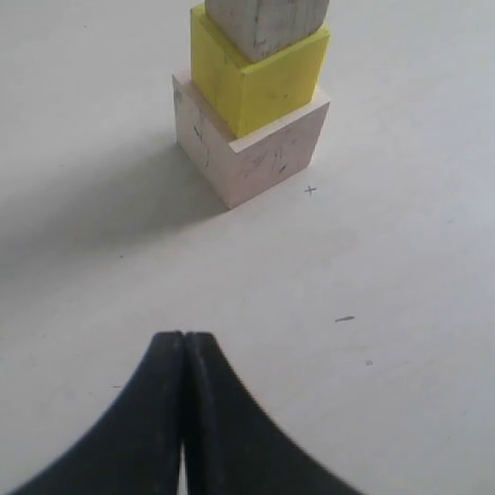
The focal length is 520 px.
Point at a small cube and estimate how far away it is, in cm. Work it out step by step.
Pixel: (250, 95)
Endpoints: (192, 65), (314, 87)
Size in pixels = √((314 - 192)² + (87 - 65)²) = 124 px
Physical size ≈ 8.0 cm
Distance = focal length · physical size / size in pixels = 520 · 8.0 / 124 = 33.5 cm
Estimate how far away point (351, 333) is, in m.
0.36
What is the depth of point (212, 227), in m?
0.40
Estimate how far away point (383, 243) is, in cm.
39.2
